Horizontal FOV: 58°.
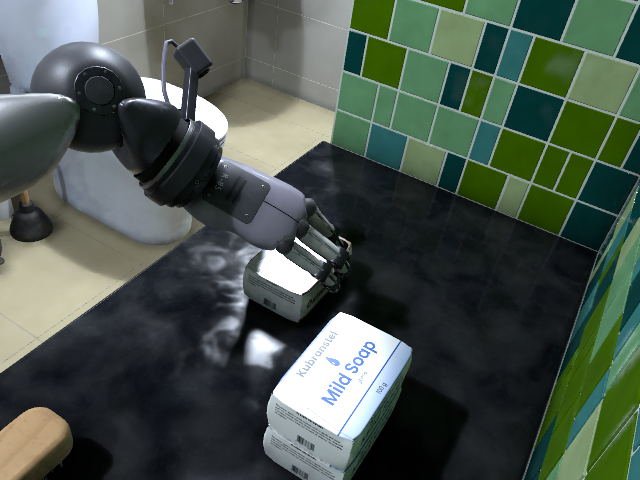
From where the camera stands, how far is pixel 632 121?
54.9cm

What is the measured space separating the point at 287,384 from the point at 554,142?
39.9 cm

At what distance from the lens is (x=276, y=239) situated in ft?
1.364

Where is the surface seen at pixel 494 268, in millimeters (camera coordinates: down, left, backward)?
(29, -176, -585)

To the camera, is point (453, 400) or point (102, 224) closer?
point (453, 400)

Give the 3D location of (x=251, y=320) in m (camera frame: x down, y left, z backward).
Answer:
(0.068, 0.058, -0.489)

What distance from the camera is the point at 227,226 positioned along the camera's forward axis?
415 millimetres

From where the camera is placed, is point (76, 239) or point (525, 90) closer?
point (525, 90)

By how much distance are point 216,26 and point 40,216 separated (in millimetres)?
1338

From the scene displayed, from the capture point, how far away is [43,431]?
1.152ft

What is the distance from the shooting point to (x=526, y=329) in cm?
52.2

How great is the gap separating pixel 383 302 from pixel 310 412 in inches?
7.70

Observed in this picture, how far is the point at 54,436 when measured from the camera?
349 mm

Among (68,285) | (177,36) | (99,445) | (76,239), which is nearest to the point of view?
(99,445)

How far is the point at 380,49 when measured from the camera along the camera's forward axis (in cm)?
64.3

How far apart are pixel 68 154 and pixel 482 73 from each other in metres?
1.641

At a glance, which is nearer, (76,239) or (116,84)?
(116,84)

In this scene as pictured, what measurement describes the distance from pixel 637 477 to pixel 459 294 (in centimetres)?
37.0

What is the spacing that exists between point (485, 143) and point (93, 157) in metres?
1.479

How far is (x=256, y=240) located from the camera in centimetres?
41.6

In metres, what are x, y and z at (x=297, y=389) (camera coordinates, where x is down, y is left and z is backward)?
(0.092, 0.014, -0.358)

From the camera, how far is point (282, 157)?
2.561 meters

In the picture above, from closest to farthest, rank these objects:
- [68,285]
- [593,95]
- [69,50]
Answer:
[69,50] → [593,95] → [68,285]
